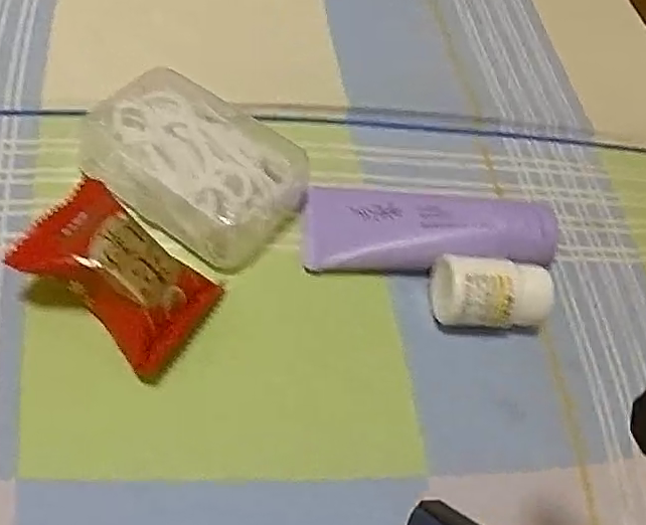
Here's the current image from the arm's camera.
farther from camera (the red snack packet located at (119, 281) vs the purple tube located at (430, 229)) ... The purple tube.
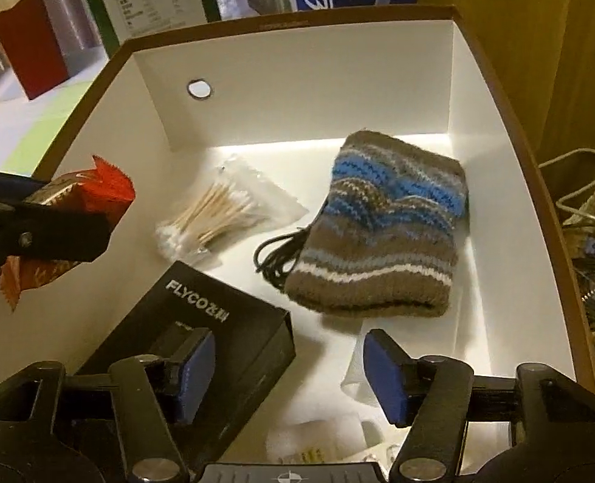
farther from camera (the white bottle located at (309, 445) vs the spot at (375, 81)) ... The spot at (375, 81).
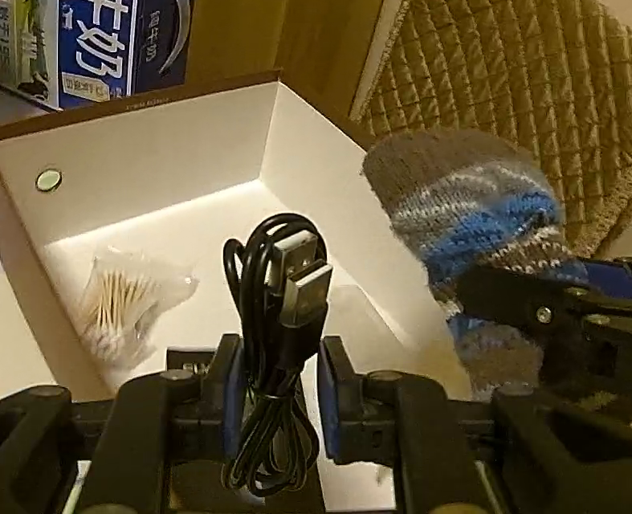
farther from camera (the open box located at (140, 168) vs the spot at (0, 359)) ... The open box located at (140, 168).
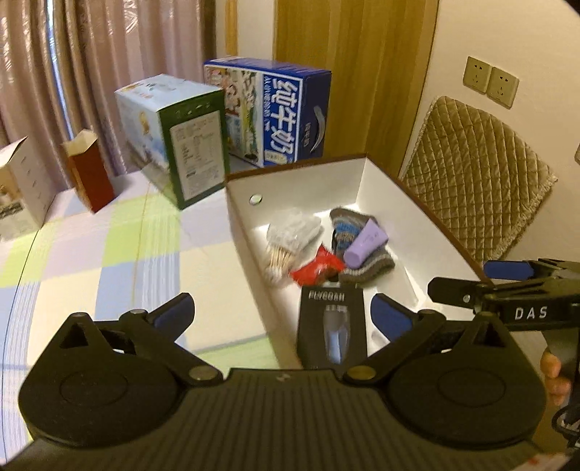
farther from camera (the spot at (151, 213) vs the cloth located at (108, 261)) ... The spot at (151, 213).
